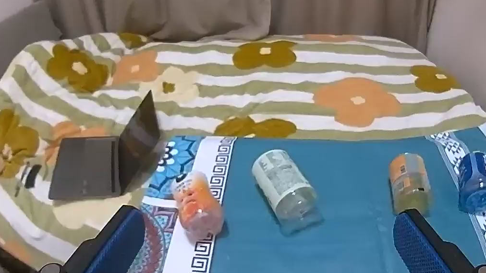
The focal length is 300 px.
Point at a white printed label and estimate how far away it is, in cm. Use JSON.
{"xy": [273, 171], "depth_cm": 40.5}
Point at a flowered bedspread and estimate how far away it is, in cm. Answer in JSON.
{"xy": [314, 85], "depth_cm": 104.8}
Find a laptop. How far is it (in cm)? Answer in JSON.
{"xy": [95, 167], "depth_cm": 74.6}
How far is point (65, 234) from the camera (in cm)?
58.6
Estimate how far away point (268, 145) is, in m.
0.537
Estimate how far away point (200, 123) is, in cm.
91.3
